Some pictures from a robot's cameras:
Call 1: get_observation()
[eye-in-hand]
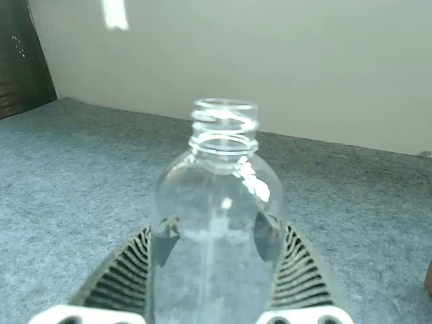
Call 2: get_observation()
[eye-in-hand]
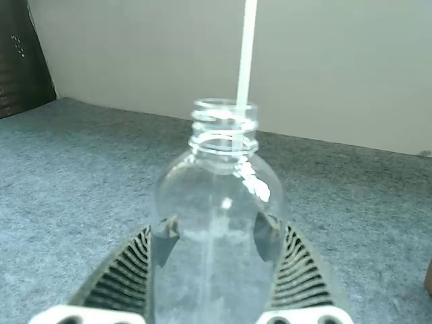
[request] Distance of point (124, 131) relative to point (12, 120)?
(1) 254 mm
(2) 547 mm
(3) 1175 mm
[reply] (1) 254 mm
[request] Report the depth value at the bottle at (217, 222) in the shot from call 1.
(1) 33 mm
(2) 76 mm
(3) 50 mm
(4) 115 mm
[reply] (4) 115 mm
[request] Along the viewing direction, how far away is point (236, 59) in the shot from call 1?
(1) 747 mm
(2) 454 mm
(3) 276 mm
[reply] (2) 454 mm
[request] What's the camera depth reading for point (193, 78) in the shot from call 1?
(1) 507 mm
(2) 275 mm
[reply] (1) 507 mm
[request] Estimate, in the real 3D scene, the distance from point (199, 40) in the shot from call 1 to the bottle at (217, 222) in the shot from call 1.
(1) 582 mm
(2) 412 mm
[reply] (2) 412 mm
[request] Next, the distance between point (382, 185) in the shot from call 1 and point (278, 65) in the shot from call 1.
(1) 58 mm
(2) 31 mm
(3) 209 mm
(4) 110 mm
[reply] (3) 209 mm
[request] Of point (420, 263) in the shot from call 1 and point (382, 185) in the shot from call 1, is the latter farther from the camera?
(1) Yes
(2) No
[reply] (1) Yes
